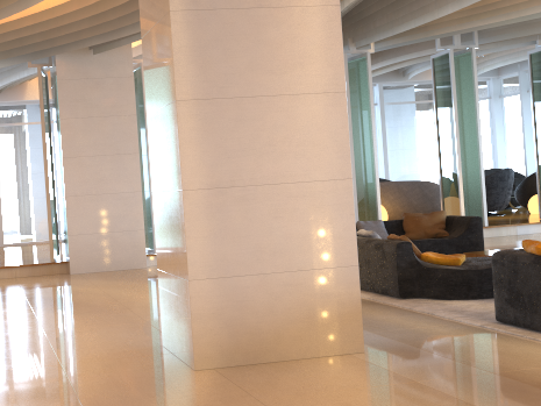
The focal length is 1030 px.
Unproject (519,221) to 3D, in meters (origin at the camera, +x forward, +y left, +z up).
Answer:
(19.59, -4.60, -0.34)

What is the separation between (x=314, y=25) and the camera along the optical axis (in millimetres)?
7389

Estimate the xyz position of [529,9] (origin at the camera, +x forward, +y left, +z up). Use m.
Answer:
(15.79, -3.88, 2.91)

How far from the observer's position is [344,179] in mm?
7452

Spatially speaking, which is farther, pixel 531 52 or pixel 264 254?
pixel 531 52

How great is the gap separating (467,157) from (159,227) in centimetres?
1193

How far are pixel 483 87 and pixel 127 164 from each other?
42.9ft

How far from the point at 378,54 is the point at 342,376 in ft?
50.7

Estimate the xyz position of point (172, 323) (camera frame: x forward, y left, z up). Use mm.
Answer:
(7837, 746, -920)

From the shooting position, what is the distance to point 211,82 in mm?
7176

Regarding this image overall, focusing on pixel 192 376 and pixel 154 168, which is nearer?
pixel 192 376

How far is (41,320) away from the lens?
10552mm

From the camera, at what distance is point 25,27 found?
15.5m

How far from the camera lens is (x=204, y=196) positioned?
7.16 m

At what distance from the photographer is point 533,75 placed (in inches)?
784

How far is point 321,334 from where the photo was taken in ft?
24.3

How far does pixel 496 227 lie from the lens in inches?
738

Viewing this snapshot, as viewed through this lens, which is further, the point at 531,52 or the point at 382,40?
the point at 531,52

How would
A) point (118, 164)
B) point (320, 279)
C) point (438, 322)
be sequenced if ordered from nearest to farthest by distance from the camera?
point (320, 279), point (438, 322), point (118, 164)

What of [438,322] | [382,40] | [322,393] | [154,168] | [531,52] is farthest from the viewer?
[531,52]

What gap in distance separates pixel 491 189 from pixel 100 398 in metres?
16.8

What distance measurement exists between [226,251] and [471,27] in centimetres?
1064

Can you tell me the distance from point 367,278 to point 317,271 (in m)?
3.77
